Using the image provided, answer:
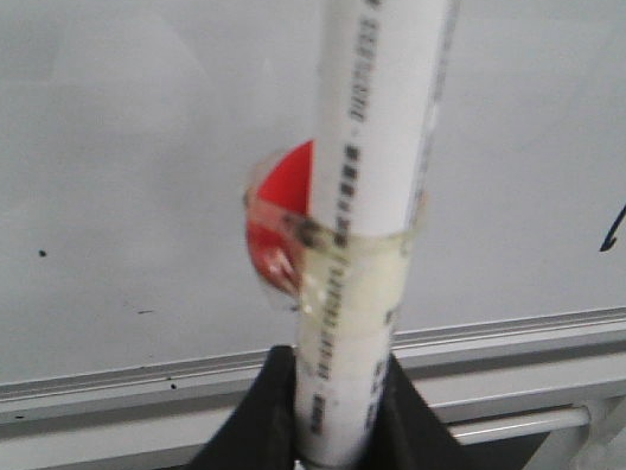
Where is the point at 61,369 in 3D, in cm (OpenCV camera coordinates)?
(-8.1, 4.3, 19.4)

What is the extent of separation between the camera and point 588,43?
5.23 inches

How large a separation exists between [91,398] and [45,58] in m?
0.125

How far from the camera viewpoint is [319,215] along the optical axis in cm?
7.4

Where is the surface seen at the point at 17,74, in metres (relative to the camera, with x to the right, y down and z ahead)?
(-0.058, -0.032, 0.117)

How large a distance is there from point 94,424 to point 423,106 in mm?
221

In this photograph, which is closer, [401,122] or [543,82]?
[401,122]

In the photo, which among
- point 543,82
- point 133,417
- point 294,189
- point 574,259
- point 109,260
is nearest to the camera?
point 294,189

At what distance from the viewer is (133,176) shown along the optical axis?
0.460 feet

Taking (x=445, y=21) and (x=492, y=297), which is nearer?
(x=445, y=21)

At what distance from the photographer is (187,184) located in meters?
0.145

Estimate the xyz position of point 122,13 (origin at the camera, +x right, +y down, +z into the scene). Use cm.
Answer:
(-3.6, -4.2, 11.2)

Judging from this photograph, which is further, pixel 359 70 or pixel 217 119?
pixel 217 119

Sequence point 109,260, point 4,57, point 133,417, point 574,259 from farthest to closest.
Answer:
1. point 133,417
2. point 574,259
3. point 109,260
4. point 4,57

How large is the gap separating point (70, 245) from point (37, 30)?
0.059 metres

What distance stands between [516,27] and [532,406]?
0.198 meters

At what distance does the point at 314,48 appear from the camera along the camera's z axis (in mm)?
123

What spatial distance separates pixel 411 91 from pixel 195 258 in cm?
11.2

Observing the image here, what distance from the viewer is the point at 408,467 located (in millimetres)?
75

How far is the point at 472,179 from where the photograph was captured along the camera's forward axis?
0.159 m

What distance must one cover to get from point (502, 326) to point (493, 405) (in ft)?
0.195

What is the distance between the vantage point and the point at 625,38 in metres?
0.134

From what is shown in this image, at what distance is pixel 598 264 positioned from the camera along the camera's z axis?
7.90 inches
